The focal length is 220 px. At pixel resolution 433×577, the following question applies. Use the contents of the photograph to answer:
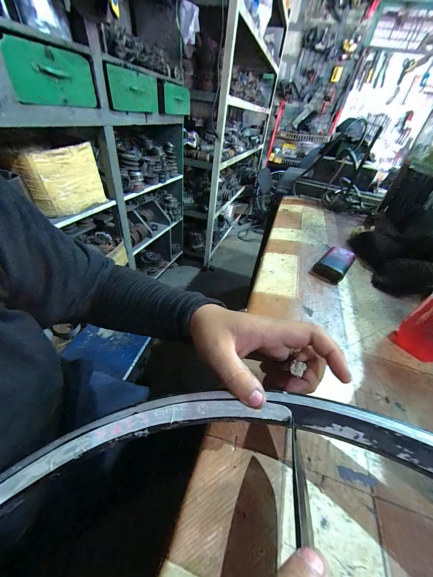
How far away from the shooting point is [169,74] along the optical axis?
104.5 centimetres

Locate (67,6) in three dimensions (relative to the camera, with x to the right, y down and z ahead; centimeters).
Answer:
(-38.8, -73.8, 57.1)

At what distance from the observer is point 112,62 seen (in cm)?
71.2

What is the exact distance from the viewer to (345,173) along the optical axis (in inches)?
27.40

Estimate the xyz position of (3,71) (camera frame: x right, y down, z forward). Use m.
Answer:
(-0.460, -0.469, 0.472)

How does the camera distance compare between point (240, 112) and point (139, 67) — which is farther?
point (240, 112)

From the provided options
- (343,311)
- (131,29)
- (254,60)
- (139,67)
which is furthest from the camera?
(254,60)

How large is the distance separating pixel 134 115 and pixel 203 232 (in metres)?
0.861

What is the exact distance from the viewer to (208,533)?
0.438ft

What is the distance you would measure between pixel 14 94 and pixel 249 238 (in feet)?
6.618

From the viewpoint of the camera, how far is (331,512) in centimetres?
14.2

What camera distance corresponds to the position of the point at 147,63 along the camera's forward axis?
864 millimetres

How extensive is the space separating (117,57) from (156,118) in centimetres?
25.0

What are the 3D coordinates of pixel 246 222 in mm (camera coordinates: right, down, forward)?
(369, -815, 2676)

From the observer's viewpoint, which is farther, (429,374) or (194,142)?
(194,142)

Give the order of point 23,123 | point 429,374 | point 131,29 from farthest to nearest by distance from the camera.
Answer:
point 131,29 → point 23,123 → point 429,374

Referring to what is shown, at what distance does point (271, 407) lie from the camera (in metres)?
0.163

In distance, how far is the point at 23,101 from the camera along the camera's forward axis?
525 mm

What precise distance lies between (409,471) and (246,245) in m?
2.160

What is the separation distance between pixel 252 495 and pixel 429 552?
11.1 cm

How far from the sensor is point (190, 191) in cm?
150.5

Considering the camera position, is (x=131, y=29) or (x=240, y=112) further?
(x=240, y=112)

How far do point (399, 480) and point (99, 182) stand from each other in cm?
102.9
